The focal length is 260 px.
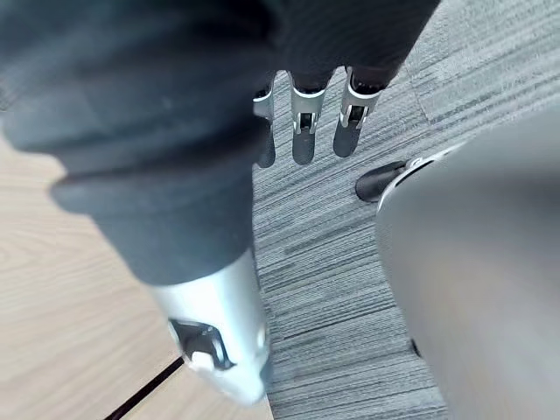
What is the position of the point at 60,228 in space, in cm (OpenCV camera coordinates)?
(-30.6, 1.2, 38.6)

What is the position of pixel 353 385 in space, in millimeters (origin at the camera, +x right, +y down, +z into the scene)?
(187, 378, 608)

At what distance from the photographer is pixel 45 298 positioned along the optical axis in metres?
0.33

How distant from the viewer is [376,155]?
55.9 cm

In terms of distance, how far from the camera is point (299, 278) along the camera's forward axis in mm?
632

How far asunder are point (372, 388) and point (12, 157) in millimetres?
780

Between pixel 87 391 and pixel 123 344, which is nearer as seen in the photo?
pixel 87 391

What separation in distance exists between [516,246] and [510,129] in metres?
0.07

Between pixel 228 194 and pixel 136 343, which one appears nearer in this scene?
pixel 228 194

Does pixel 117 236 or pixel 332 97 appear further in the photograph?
pixel 332 97

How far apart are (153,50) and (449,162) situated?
0.14m

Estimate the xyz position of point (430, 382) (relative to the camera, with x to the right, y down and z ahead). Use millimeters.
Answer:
(333, 341, 556)

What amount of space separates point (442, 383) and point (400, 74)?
0.58m

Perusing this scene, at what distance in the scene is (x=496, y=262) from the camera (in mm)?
97

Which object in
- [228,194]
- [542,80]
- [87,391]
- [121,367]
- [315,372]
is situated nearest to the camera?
[228,194]

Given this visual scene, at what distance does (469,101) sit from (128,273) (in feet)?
2.28

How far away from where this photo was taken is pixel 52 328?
325 mm

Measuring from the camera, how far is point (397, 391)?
0.58 metres

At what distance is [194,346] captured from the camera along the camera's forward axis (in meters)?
0.06

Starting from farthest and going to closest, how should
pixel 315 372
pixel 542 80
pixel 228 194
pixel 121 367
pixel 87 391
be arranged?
pixel 315 372 > pixel 542 80 > pixel 121 367 > pixel 87 391 > pixel 228 194

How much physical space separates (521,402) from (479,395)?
0.02m

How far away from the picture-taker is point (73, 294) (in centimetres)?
36.4

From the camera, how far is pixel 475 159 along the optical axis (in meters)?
0.12
